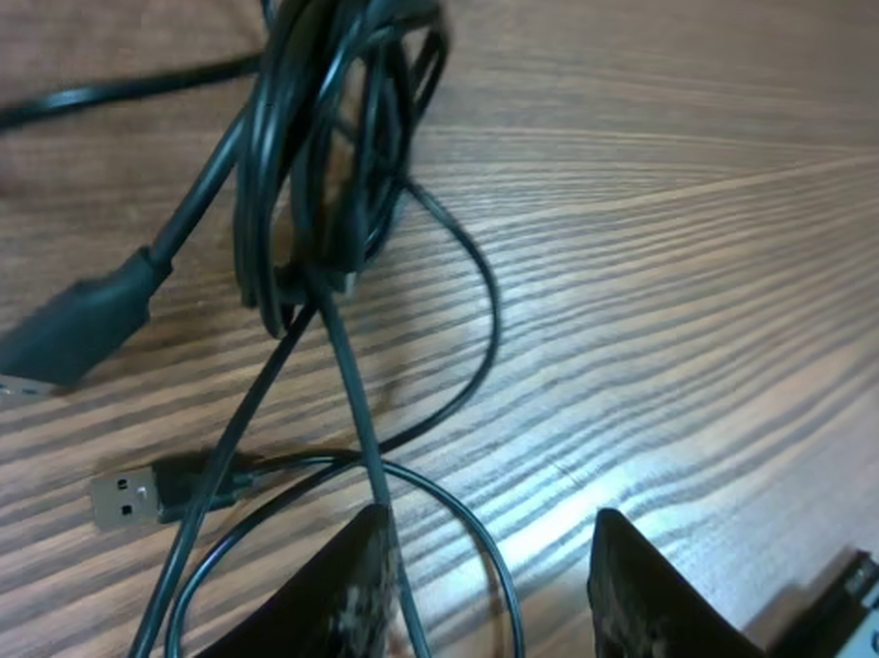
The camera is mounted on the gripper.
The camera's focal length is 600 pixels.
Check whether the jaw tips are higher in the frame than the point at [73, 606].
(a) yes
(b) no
(a)
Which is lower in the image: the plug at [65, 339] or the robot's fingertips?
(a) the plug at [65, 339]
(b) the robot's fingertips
(b)
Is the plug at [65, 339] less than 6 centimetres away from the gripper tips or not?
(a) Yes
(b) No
(b)
